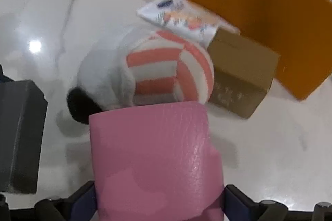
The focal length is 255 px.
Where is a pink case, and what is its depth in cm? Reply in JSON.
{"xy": [155, 166], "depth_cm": 11.5}
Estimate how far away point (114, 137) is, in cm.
11.8
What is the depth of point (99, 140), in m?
0.120
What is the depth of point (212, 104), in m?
0.229
